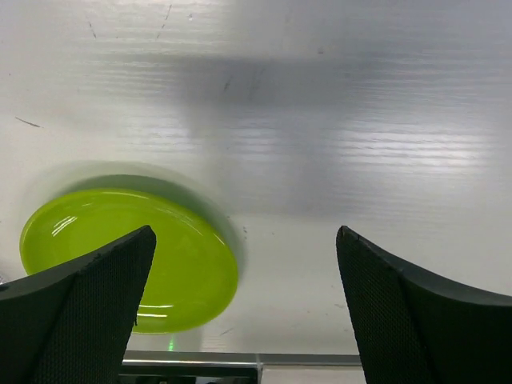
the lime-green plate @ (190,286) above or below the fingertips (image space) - below
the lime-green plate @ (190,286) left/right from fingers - 47 millimetres left
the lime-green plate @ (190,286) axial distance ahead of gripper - 22 millimetres
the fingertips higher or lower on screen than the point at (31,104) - lower
